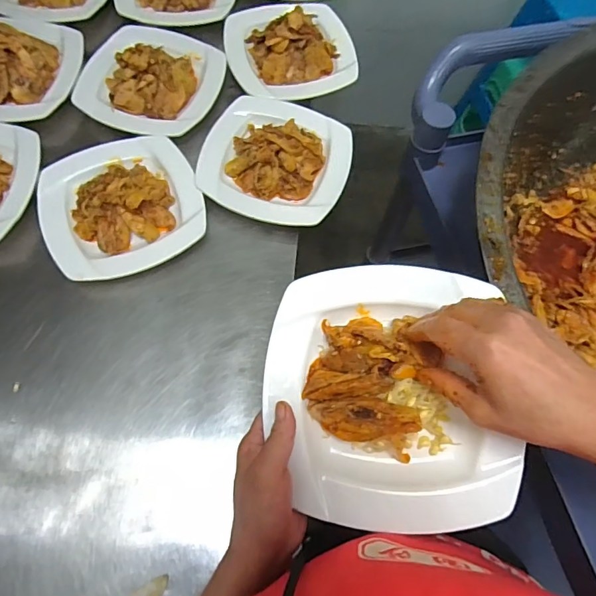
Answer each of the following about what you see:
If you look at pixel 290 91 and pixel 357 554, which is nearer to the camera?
pixel 357 554

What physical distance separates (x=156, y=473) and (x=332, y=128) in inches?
19.97

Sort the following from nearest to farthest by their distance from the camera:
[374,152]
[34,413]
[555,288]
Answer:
1. [34,413]
2. [555,288]
3. [374,152]

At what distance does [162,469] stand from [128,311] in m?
0.199

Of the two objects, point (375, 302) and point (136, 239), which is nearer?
point (375, 302)

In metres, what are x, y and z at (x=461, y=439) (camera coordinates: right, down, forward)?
(0.133, 0.115, 0.355)

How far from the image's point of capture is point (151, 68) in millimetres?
602

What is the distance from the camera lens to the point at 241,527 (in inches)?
12.70

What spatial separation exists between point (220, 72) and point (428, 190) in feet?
1.174

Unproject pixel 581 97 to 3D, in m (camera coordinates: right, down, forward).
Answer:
(0.355, -0.251, 0.544)

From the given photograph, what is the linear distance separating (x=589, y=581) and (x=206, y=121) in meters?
0.709

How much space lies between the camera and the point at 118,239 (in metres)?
0.552

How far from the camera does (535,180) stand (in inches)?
23.44

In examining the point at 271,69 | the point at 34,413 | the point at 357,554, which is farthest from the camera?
the point at 271,69

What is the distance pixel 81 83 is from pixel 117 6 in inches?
6.16

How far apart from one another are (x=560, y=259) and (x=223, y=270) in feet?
1.450

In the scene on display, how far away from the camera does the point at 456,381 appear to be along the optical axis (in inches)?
12.22

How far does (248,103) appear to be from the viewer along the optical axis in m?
0.631

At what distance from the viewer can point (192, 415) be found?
0.507 meters

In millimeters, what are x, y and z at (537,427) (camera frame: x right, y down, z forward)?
(146, 78, 265)

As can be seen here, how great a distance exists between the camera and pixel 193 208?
1.899 feet

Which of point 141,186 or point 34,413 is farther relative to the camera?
point 141,186

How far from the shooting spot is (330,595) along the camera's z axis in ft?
0.781
